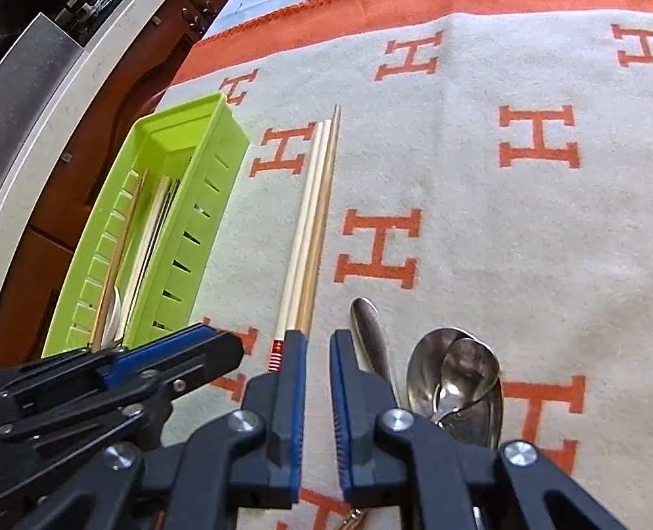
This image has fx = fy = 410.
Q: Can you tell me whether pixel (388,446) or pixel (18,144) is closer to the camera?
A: Pixel (388,446)
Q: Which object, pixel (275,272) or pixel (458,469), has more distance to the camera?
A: Pixel (275,272)
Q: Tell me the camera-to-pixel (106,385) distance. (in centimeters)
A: Approximately 15.5 centimeters
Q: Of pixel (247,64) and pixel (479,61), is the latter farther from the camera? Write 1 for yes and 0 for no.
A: 0
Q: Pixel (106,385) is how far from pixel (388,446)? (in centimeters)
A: Approximately 13.6 centimeters
